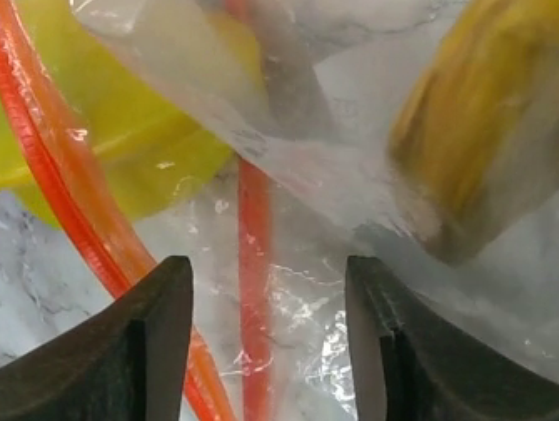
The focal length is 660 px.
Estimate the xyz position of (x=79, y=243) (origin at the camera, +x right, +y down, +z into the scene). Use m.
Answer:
(-0.042, 0.007, 0.140)

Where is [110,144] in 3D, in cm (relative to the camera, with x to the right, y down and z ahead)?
(-3.5, -1.4, 13.8)

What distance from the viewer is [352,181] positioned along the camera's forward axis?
0.482 feet

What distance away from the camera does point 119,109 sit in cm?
14.0

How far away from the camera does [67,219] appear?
13.6 cm

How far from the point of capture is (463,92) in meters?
0.064

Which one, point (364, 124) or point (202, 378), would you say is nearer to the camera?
point (364, 124)

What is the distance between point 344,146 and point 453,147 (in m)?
0.078

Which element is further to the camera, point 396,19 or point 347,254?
point 347,254

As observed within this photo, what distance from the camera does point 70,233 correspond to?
0.139 metres

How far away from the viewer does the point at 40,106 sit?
0.127 m

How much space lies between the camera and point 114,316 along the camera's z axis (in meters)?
0.106

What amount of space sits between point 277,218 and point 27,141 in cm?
6.4

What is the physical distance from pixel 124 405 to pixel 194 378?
110mm

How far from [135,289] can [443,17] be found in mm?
76

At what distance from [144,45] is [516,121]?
0.332ft

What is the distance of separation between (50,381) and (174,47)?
0.087 m

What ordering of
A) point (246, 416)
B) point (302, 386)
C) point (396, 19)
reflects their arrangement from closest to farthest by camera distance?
point (396, 19) → point (302, 386) → point (246, 416)

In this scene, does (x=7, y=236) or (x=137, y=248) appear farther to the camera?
(x=7, y=236)

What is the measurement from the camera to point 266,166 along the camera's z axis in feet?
0.513

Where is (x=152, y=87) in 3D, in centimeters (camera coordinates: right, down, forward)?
(-2.8, -2.7, 14.3)

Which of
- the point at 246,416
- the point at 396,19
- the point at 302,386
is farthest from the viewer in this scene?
the point at 246,416

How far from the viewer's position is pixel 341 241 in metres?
0.155
